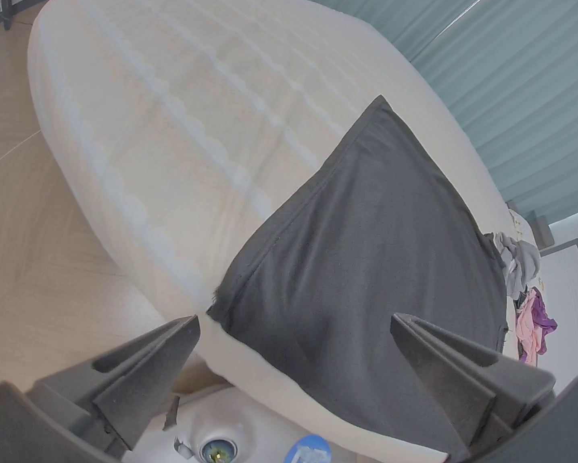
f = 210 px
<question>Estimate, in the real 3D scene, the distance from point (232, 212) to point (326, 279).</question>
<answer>around 8.7 centimetres</answer>
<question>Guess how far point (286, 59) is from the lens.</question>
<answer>around 24.5 centimetres</answer>
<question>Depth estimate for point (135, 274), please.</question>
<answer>around 13.3 centimetres</answer>
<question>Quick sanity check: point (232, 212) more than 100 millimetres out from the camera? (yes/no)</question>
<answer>yes</answer>
